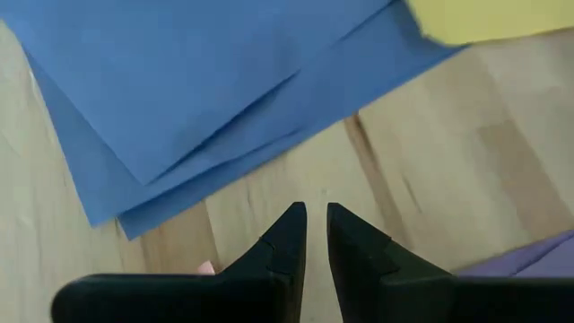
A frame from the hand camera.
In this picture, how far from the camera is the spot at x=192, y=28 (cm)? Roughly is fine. 16
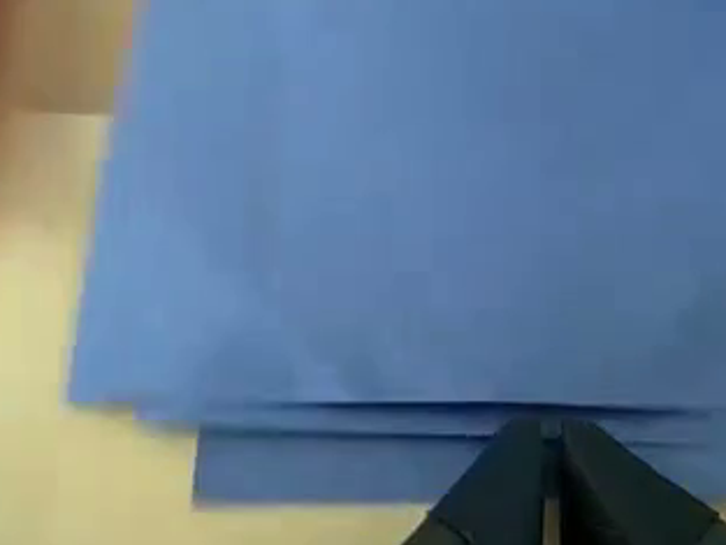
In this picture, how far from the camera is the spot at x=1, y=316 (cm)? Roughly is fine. 12
